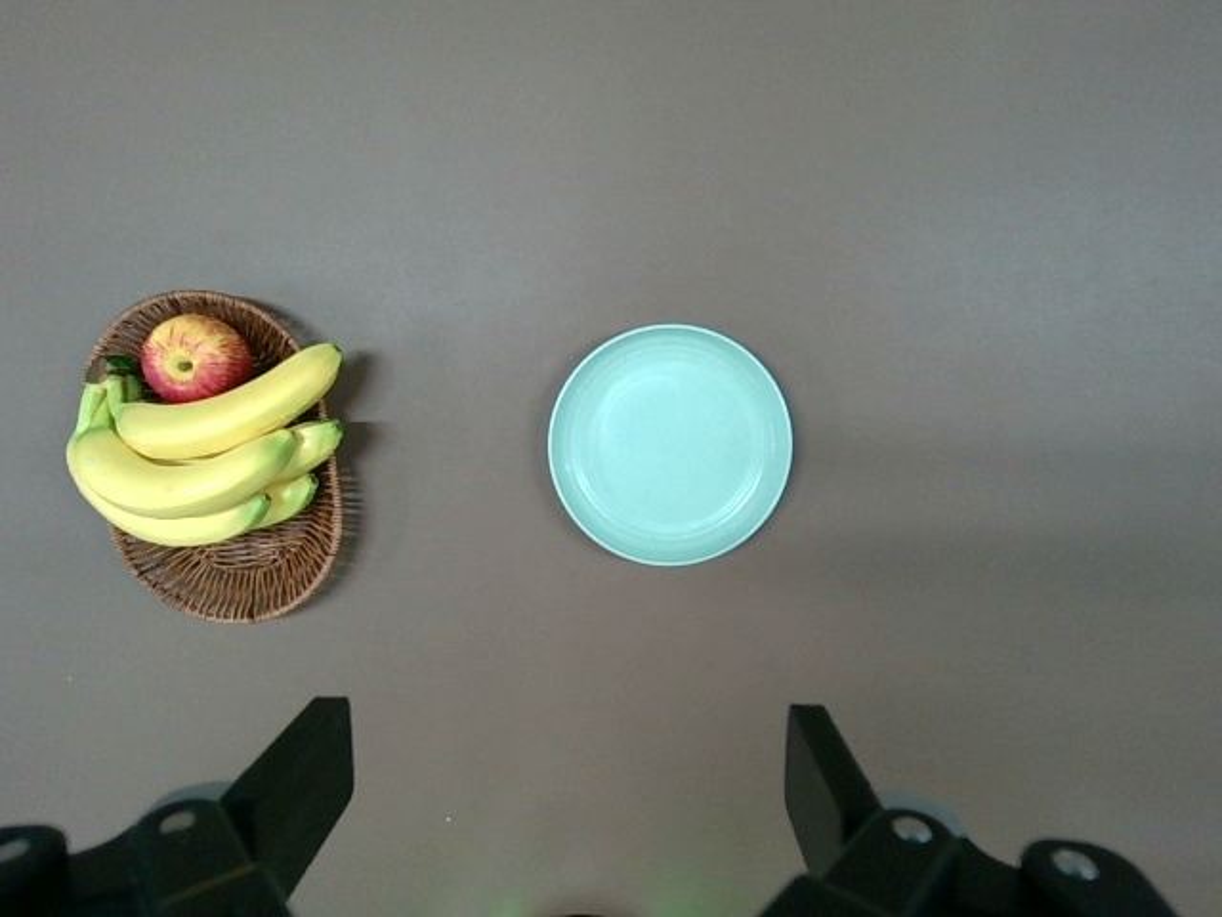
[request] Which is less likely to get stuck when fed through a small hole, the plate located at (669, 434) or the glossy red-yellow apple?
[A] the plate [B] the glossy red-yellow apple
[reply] B
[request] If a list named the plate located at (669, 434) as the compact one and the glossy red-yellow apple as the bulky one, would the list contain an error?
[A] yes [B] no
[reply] A
